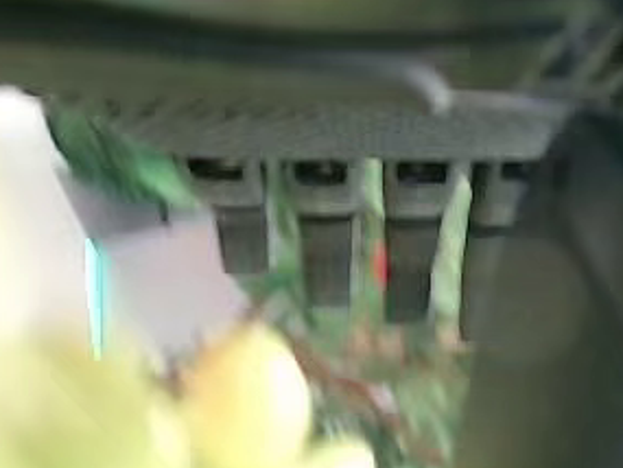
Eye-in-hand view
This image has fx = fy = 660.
Operator: What is the true 3D distance from the surface at (40,331) to the surface at (335,114), in m? Leave out the unit.
Robot: 0.036
Operator: distance from the surface at (267,147) to the surface at (99,438), in m? Leave out the unit.
Robot: 0.038
Operator: Camera distance of the surface at (16,420), in m? Leave out the unit.
Robot: 0.062
Operator: Range to the surface at (40,331), in m? Leave out the unit.
Robot: 0.066
Operator: Taking depth into account, what's the distance between the surface at (90,449) and the surface at (16,420), in m? Leave out the unit.
Robot: 0.011
